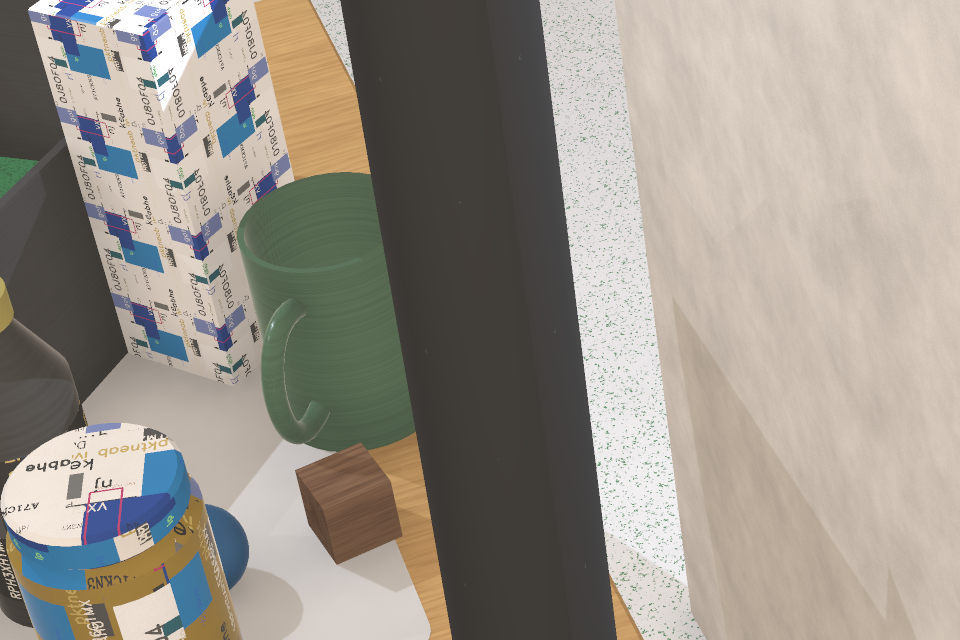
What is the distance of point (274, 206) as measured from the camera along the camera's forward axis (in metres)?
1.045

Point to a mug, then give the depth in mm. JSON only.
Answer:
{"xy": [326, 314], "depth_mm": 1001}

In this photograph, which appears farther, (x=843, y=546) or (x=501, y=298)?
(x=843, y=546)

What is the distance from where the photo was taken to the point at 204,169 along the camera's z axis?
1.040 m

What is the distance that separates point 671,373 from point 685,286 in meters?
0.127

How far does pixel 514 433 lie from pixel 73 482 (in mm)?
337

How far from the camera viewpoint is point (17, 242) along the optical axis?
104.1 cm

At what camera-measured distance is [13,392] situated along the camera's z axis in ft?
3.015

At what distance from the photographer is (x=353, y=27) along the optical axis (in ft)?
1.594

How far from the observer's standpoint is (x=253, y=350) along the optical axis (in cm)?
110.2

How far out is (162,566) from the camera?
0.822 meters

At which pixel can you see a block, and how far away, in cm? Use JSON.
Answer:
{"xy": [349, 503], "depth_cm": 97.4}

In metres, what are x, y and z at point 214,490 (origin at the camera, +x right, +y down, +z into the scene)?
(-0.118, 0.076, 1.039)

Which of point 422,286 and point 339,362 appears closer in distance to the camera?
point 422,286

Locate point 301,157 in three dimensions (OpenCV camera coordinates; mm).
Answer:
(-96, -87, 1255)

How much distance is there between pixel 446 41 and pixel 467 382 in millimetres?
87

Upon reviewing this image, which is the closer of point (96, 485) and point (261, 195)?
point (96, 485)

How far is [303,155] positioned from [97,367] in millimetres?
202

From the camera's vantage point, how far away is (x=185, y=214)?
1041 millimetres
